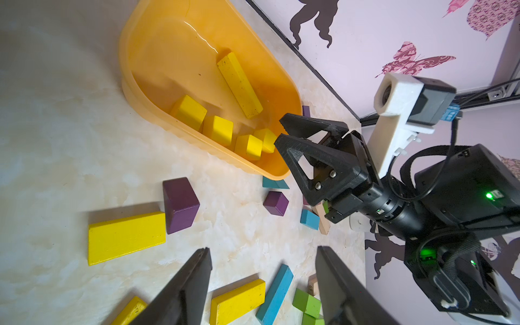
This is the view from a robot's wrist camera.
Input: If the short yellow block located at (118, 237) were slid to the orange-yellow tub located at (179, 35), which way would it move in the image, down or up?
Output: up
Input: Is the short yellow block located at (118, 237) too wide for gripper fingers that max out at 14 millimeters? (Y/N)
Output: Y
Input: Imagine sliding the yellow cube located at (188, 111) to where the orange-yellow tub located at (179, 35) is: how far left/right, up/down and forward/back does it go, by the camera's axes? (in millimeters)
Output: 23 millimeters left, then 96 millimeters up, then 27 millimeters forward
